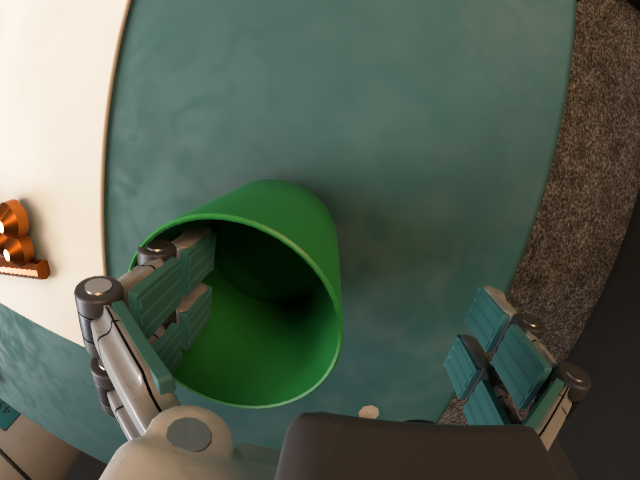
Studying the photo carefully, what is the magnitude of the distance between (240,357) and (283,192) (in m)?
0.09

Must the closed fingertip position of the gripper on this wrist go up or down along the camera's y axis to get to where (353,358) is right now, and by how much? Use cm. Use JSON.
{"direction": "down", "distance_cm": 5.7}

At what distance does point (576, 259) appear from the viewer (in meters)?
0.99

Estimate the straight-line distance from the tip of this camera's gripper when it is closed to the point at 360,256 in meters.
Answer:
0.06

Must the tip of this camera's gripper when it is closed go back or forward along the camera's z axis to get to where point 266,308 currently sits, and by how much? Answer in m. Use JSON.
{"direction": "forward", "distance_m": 0.054}

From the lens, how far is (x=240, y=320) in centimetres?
18.2

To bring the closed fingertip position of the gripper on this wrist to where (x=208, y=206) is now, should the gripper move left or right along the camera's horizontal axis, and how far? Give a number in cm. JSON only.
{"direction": "left", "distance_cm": 4.9}

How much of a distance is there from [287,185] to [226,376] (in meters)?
0.10

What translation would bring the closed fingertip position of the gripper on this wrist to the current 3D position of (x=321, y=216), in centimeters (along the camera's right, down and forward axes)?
(-0.9, -4.1, 1.5)

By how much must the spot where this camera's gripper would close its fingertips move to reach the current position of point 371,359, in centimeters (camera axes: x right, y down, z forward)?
(2.8, 5.8, 8.2)

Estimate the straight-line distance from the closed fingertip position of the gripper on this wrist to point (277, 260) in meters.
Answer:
0.06

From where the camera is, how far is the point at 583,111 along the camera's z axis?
0.82 metres

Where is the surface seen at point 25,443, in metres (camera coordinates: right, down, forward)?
(-0.606, 0.419, 0.383)

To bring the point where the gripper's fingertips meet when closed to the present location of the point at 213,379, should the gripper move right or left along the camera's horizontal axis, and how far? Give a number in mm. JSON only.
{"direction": "left", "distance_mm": 59}

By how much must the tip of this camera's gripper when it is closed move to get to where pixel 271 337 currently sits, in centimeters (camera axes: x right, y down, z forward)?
(-3.6, 2.3, 2.6)

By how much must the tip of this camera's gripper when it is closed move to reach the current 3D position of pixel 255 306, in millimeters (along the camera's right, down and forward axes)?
(-50, 12, 53)

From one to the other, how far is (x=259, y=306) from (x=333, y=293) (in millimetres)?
108

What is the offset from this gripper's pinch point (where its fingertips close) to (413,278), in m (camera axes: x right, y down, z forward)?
(0.051, -0.005, 0.059)

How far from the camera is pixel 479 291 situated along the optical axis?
0.14 meters

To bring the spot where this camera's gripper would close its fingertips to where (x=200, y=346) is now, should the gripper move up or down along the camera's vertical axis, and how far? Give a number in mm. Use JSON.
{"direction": "down", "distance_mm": 23}
